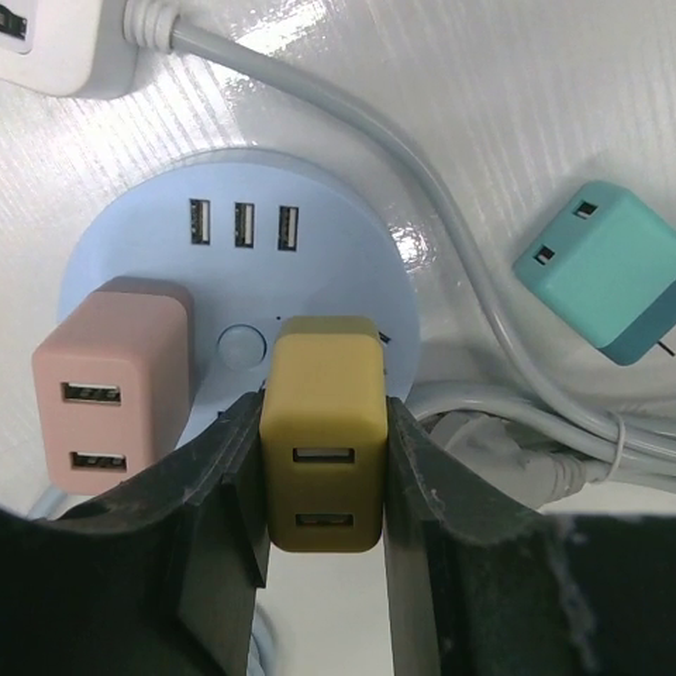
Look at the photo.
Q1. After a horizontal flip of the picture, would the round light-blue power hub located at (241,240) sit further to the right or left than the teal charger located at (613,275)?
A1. right

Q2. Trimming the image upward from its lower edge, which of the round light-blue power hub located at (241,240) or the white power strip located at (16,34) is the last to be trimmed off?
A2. the white power strip

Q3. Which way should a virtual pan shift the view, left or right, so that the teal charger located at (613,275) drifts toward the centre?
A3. right

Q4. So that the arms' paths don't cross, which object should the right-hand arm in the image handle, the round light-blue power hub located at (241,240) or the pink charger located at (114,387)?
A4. the round light-blue power hub

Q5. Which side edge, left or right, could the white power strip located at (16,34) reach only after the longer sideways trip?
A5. right

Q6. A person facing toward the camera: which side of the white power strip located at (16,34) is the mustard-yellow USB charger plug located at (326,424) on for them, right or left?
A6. left

